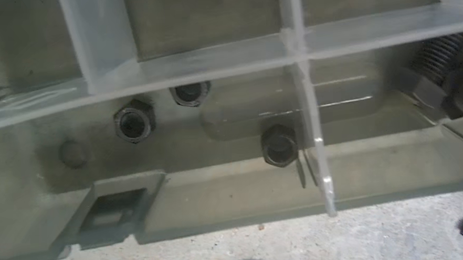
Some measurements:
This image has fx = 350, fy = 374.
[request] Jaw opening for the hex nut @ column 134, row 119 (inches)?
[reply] 0.9
